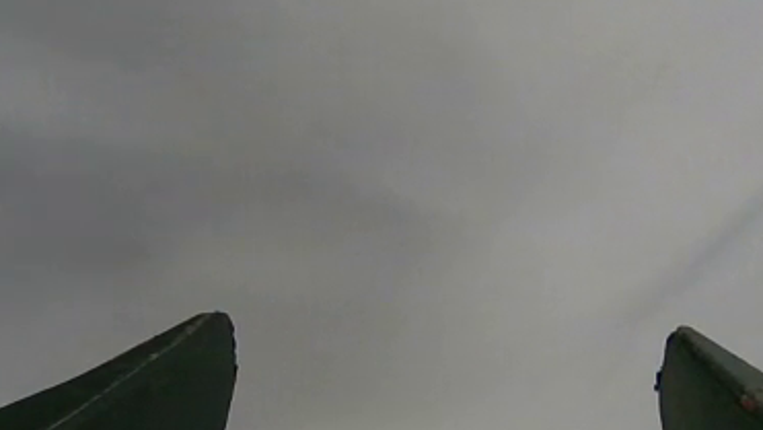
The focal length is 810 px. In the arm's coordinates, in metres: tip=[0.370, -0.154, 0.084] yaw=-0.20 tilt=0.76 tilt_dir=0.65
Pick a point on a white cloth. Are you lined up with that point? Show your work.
White cloth: at (478, 66)
Spot straight below the gripper: (313, 239)
Offset right in the image ≈ 0.047 m
Offset up in the image ≈ 0.040 m
Image right, in the arm's axes = (cos(yaw), sin(yaw)) = (cos(-0.20), sin(-0.20)) = (0.980, -0.199)
Image up, in the arm's axes = (-sin(yaw), cos(yaw)) = (0.199, 0.980)
Move = offset right × image right + offset up × image up = 0.047 × (0.980, -0.199) + 0.040 × (0.199, 0.980) = (0.054, 0.030) m
Target = tip + move = (0.370, -0.154) + (0.054, 0.030) = (0.424, -0.124) m
Length of the move = √(0.054² + 0.030²) = 0.062 m
Lined up (within 0.02 m)? 0.062 ≥ 0.02, so no
